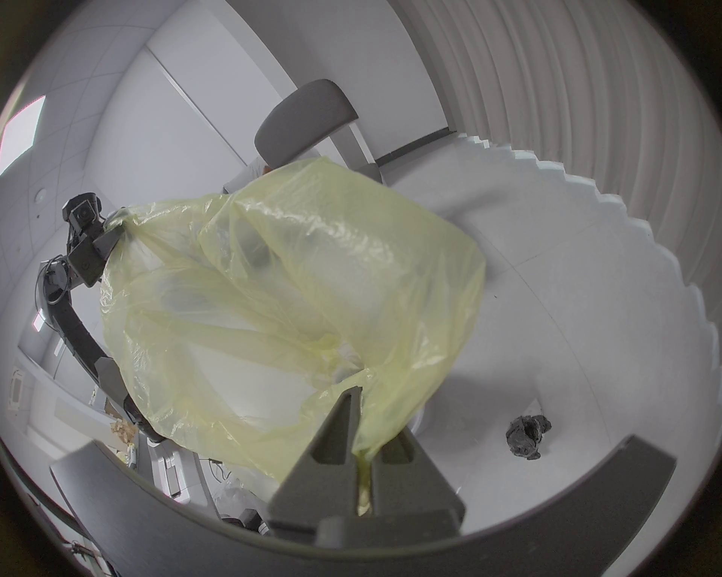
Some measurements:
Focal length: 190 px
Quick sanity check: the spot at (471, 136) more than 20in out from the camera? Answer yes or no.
Yes.
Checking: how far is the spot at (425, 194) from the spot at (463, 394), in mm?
1143mm.
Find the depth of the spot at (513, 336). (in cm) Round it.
48cm.
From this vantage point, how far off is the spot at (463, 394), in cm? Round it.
47cm.
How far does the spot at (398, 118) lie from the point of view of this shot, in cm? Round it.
156cm.
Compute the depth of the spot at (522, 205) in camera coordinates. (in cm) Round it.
72cm.
